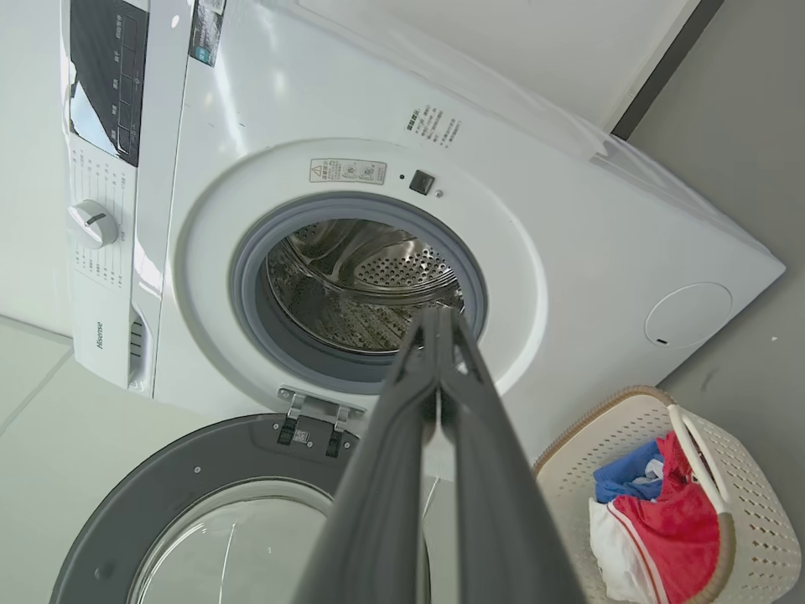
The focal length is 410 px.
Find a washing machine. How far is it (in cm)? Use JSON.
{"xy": [329, 183], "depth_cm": 45.6}
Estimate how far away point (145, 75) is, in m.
0.38
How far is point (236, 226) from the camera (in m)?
0.49
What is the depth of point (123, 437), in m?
1.24
